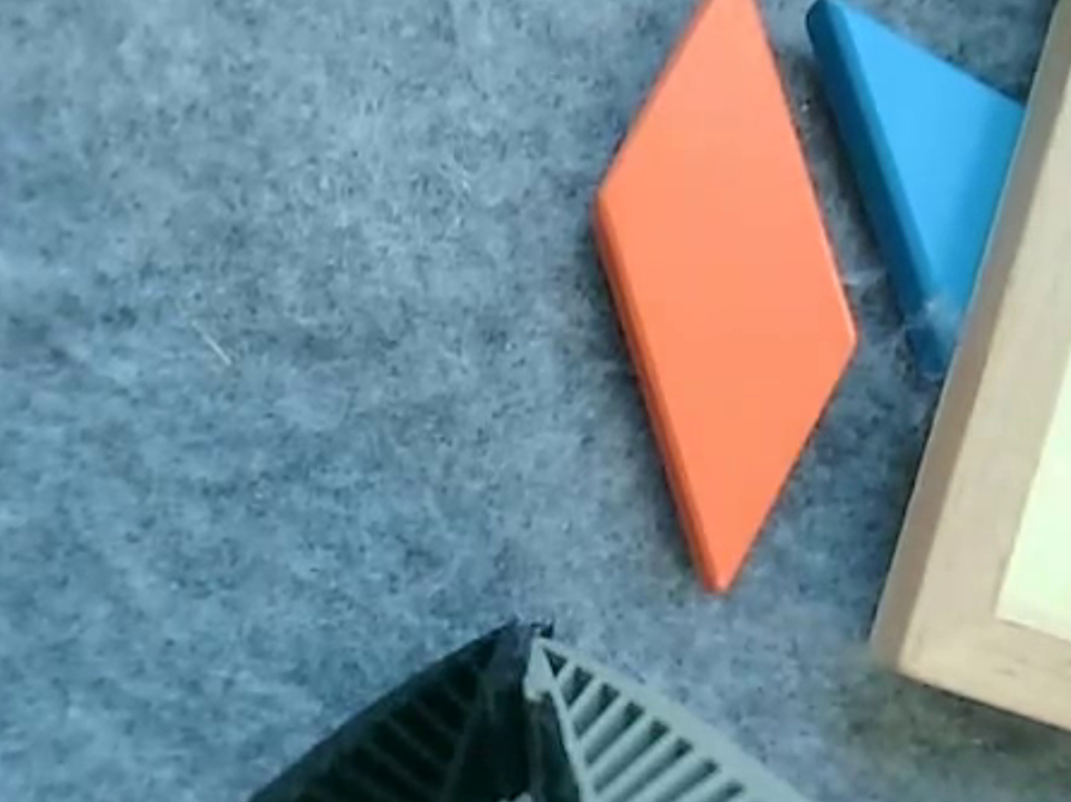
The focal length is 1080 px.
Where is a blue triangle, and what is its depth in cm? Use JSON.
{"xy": [920, 145], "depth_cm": 13.0}
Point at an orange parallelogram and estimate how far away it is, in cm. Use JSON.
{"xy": [728, 315], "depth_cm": 12.6}
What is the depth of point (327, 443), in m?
0.129
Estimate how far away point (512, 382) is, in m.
0.132
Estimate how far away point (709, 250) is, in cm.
12.6
